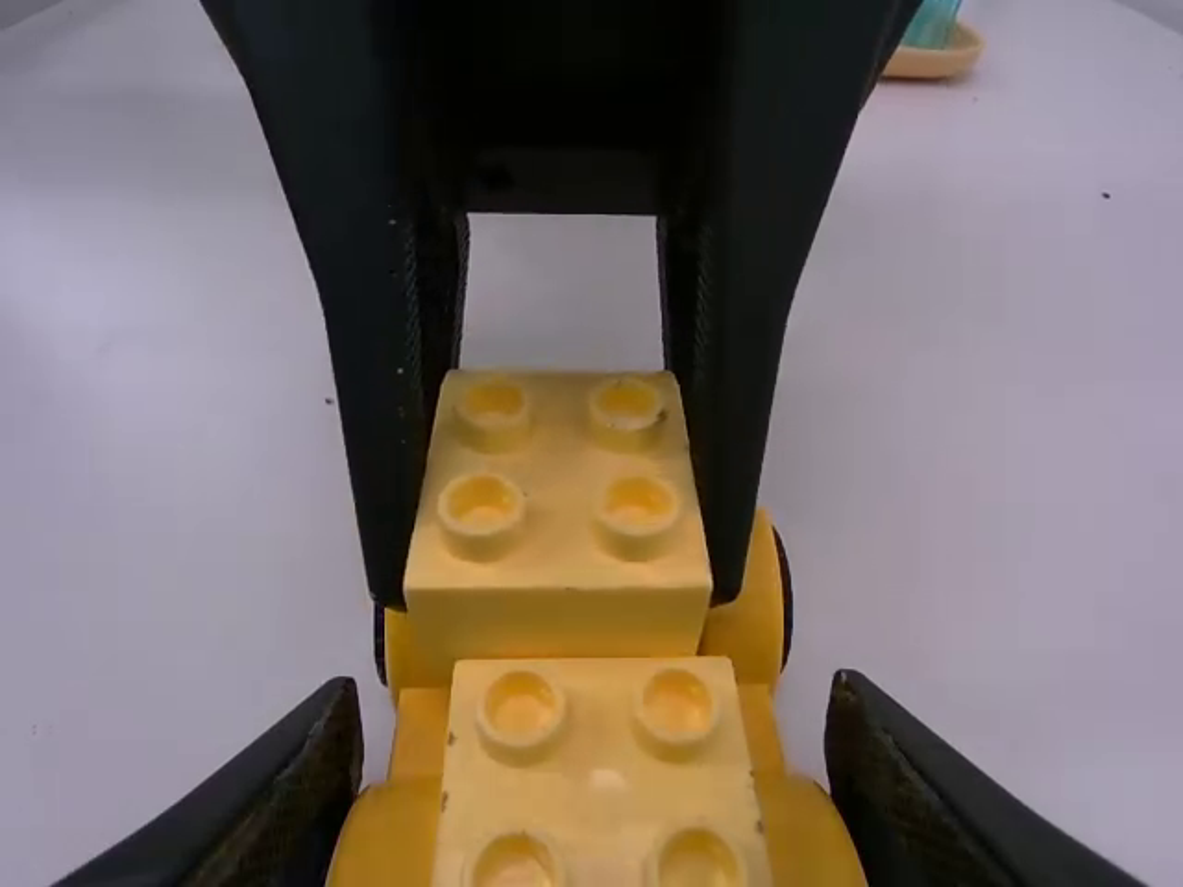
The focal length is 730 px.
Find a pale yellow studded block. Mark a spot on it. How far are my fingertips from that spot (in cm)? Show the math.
Where the fingertips would meet: at (599, 717), depth ≈ 9.5 cm
Pale yellow studded block: at (597, 771), depth ≈ 7.0 cm
Forward = object depth - fingertip depth = 7.0 - 9.5 = -2.5 cm
Right of the fingertips ≈ 0.0 cm
Down from the fingertips ≈ -0.4 cm
Distance = √(forward² + right² + down²) = √((-2.5)² + 0.0² + (-0.4)²) = 2.5 cm
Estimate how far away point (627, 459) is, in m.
0.088
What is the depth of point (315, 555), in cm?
13.7
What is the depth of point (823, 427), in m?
0.170
